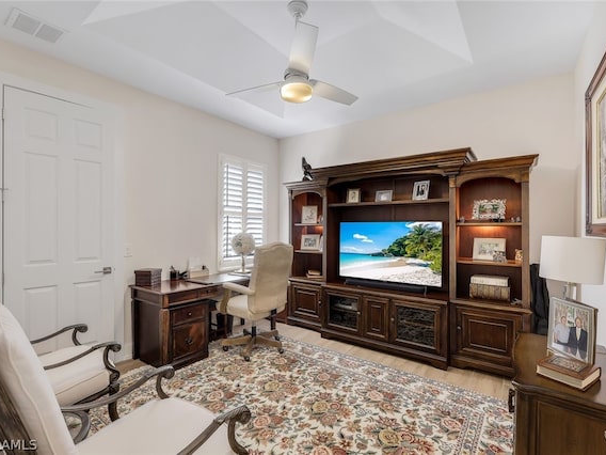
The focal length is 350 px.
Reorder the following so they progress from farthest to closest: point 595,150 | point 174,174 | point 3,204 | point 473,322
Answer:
point 174,174 > point 473,322 > point 3,204 > point 595,150

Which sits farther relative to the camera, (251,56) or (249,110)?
(249,110)

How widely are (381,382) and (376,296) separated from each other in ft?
3.12

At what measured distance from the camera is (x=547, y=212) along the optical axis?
3256mm

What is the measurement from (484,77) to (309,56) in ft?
6.45

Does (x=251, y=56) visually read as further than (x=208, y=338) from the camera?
No

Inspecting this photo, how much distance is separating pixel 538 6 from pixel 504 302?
2.35 meters

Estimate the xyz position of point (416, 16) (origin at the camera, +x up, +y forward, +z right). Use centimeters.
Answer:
(156, 256, 84)

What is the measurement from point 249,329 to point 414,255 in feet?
7.55

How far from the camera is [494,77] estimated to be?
3.32 metres

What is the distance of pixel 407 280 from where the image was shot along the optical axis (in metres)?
3.73

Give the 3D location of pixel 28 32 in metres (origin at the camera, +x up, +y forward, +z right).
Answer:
(1.47, 2.62, -2.08)

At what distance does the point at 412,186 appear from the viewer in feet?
13.1

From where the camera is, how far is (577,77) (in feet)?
9.76

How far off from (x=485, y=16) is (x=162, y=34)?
7.96 ft

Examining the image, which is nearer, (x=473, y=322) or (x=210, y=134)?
(x=473, y=322)

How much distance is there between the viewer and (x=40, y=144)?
2.86 meters

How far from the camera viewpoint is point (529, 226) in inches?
126

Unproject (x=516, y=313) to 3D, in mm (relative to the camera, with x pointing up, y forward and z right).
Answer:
(-743, 2992, 1852)

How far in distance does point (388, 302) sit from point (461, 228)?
1096 mm

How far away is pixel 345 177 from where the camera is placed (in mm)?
4109

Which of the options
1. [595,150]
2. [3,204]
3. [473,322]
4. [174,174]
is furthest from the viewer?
[174,174]

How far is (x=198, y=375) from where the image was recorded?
309 cm
